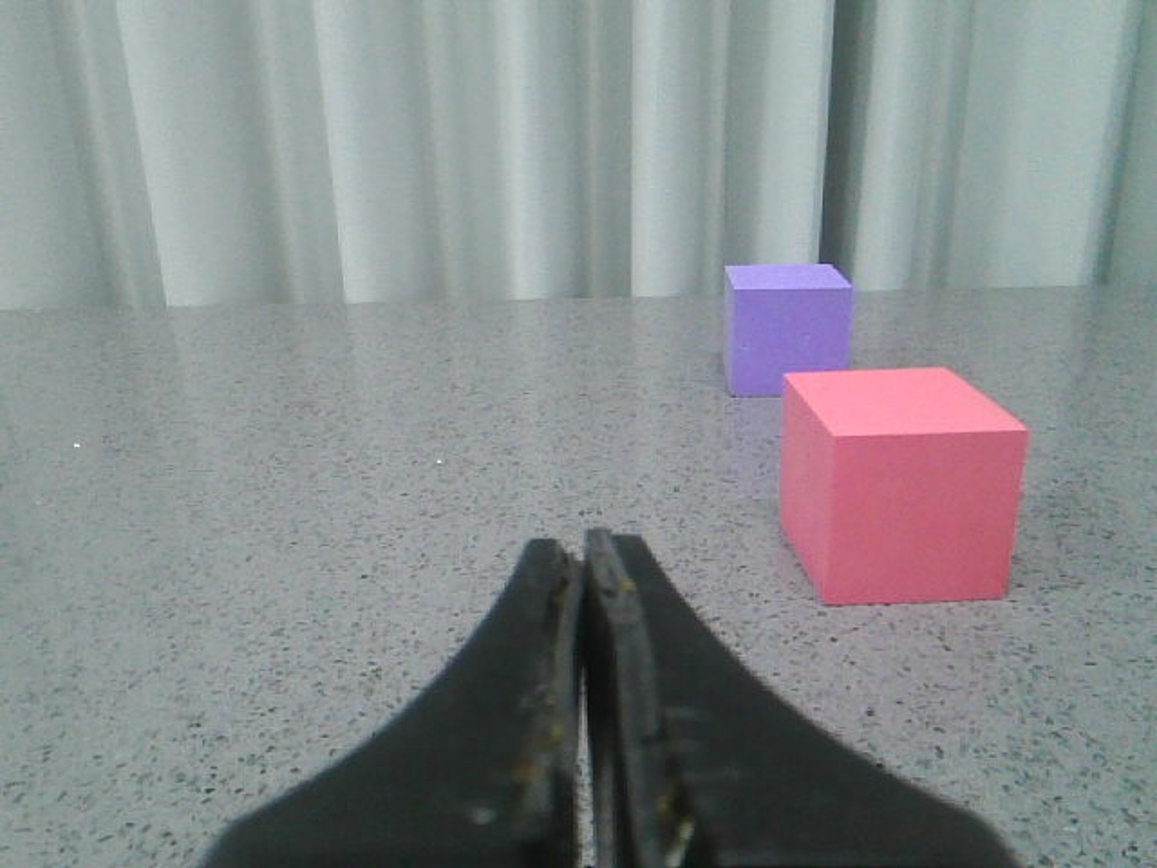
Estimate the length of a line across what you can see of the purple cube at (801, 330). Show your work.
Actual size ≈ 6.4 cm
Endpoints: (725, 330), (850, 330)
Apparent size = 850 - 725 = 125 px
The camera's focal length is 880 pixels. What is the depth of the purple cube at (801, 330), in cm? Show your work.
Distance from the camera = focal length × actual size / apparent size = 880 × 6.4 / 125 = 45.1 cm
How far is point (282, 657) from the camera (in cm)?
27.3
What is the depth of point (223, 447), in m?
0.431
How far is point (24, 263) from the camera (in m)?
0.700
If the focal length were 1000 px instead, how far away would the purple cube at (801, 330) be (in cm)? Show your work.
Distance from the camera = focal length × actual size / apparent size = 1000 × 6.4 / 125 = 51.2 cm
